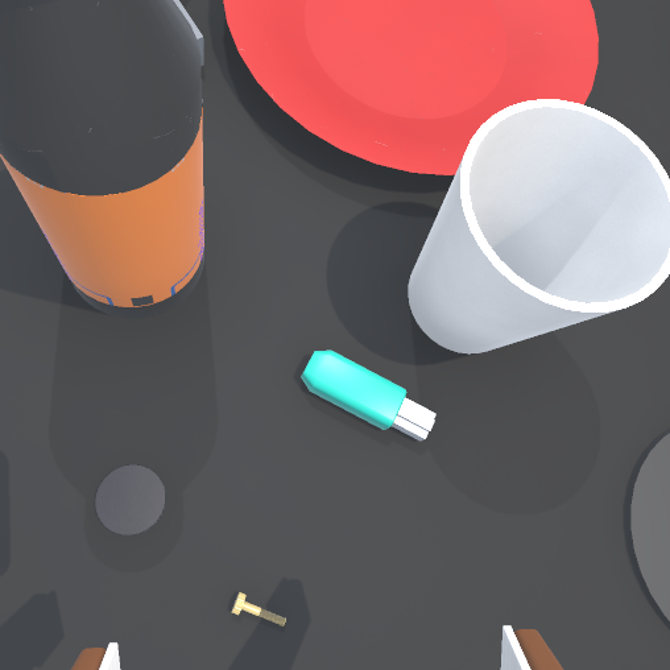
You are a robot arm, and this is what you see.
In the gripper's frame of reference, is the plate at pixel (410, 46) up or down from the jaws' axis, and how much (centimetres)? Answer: Up: 16 centimeters
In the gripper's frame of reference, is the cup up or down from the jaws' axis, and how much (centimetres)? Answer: Up: 8 centimeters
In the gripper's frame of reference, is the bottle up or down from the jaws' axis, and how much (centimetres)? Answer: Up: 11 centimeters
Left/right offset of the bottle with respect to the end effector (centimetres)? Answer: Left: 5 centimeters
